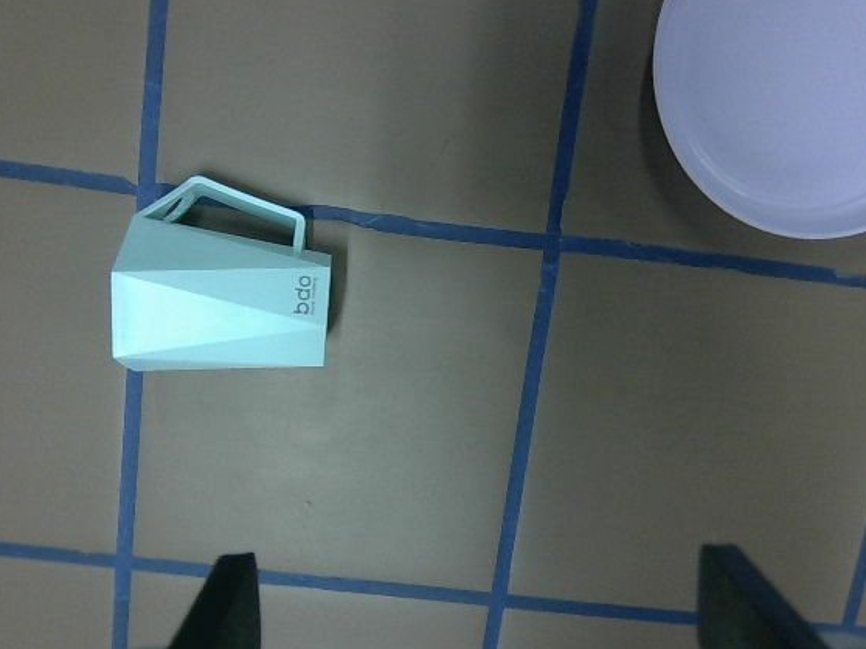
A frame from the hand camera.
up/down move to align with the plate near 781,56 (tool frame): Up: 7 in
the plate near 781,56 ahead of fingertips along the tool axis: 11 in
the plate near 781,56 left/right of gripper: Right
